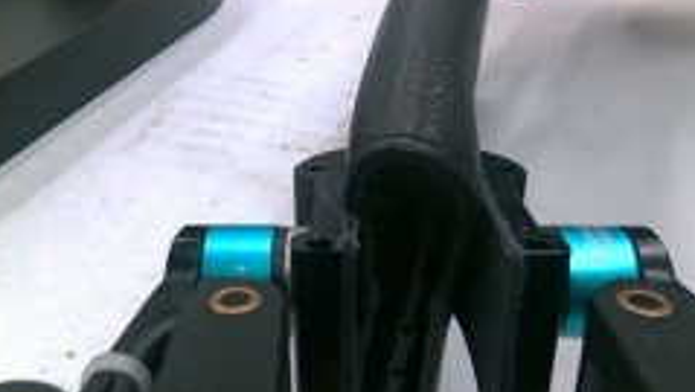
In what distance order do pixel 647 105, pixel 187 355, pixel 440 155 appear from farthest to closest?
pixel 647 105
pixel 440 155
pixel 187 355

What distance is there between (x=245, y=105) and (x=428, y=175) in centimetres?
18.7

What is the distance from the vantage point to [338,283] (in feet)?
0.267

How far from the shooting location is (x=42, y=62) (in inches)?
9.12

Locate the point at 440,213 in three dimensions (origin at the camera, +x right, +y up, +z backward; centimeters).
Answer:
(1.3, -0.2, -8.9)

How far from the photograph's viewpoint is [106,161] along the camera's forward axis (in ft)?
0.755

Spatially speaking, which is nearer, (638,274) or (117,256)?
(638,274)

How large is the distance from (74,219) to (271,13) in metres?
0.177

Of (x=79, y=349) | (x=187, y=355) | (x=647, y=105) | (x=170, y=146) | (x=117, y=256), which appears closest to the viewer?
(x=187, y=355)

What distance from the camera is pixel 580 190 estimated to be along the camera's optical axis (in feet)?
0.733

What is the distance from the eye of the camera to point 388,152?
0.086 metres

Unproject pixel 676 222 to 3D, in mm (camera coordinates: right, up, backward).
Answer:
(110, -9, -211)

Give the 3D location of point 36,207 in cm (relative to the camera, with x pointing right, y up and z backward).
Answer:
(-10.3, -0.4, -20.9)

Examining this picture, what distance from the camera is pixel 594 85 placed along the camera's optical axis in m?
0.283

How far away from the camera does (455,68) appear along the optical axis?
0.328ft

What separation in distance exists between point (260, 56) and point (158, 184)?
10.1 cm

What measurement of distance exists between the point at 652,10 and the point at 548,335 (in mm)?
336

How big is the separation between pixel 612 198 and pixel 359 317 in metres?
0.161

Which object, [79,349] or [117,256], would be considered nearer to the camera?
[79,349]

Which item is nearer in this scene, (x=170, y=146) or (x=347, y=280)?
(x=347, y=280)

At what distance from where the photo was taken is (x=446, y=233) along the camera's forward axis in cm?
9.0

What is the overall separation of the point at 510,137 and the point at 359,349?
0.177 metres

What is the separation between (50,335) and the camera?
0.168 meters
